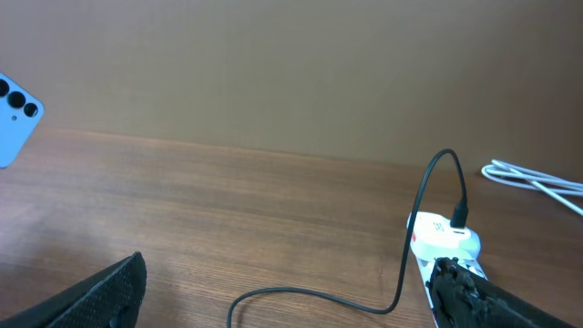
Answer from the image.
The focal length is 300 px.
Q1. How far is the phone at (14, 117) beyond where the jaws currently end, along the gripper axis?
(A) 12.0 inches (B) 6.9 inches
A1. B

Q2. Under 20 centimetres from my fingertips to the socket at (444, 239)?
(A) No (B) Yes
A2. A

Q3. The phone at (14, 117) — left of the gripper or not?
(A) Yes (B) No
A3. A

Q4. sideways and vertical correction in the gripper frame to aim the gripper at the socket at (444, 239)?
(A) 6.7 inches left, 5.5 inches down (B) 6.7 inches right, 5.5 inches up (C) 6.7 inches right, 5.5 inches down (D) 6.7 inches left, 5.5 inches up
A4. C

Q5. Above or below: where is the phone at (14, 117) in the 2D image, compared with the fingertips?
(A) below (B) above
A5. B

